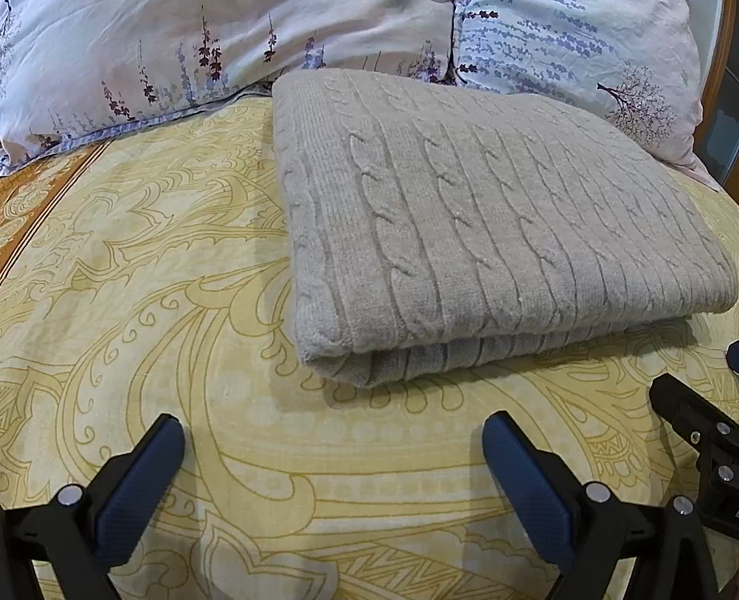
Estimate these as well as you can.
Point to the yellow patterned bedspread, then give the depth in centimeters. It may not be in the frame, in which case answer 'none'.

x=149, y=289, 14.3 centimetres

Quick one: depth of the surface at x=177, y=55?

22.9 centimetres

